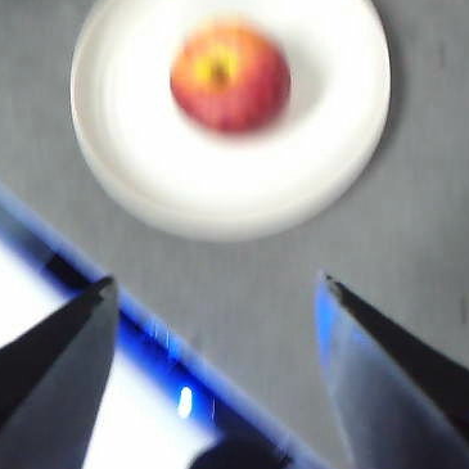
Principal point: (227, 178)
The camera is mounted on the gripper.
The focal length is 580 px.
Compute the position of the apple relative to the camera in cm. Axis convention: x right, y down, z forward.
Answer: (0.2, -5.9, 31.7)
